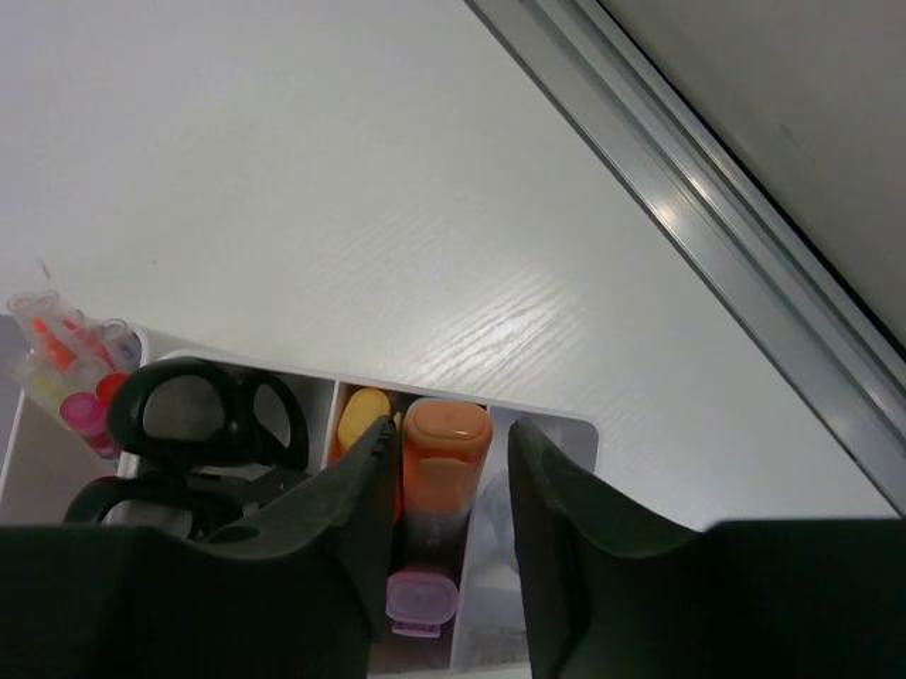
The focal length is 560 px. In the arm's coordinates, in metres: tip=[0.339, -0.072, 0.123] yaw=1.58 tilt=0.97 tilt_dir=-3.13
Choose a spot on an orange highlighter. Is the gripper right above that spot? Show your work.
Orange highlighter: pixel (448, 434)
Going straight down, the gripper lands at: (452, 430)
Error right in the image: about -0.001 m
Error up in the image: about -0.001 m
Image right, in the arm's axes = (cos(yaw), sin(yaw)) = (cos(1.58), sin(1.58)) = (-0.009, 1.000)
Image up, in the arm's axes = (-sin(yaw), cos(yaw)) = (-1.000, -0.009)
Move = error right * image right + error up * image up = -0.001 * (-0.009, 1.000) + (-0.001) * (-1.000, -0.009) = (0.001, -0.001) m
New position = tip + move = (0.339, -0.072) + (0.001, -0.001) = (0.340, -0.073) m
Length of the move = sqrt(0.001^2 + (-0.001)^2) = 0.001 m
Lined up (within 0.02 m)? 0.001 < 0.02, so yes
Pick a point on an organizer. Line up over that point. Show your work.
Organizer: pixel (48, 466)
Going straight down, the gripper lands at: (452, 430)
Error right in the image: about -0.133 m
Error up in the image: about -0.011 m
Image right, in the arm's axes = (cos(yaw), sin(yaw)) = (cos(1.58), sin(1.58)) = (-0.009, 1.000)
Image up, in the arm's axes = (-sin(yaw), cos(yaw)) = (-1.000, -0.009)
Move = error right * image right + error up * image up = -0.133 * (-0.009, 1.000) + (-0.011) * (-1.000, -0.009) = (0.012, -0.133) m
New position = tip + move = (0.339, -0.072) + (0.012, -0.133) = (0.351, -0.205) m
Length of the move = sqrt(0.012^2 + (-0.133)^2) = 0.134 m
Lined up to begin with (within 0.02 m)? 0.134 >= 0.02, so no
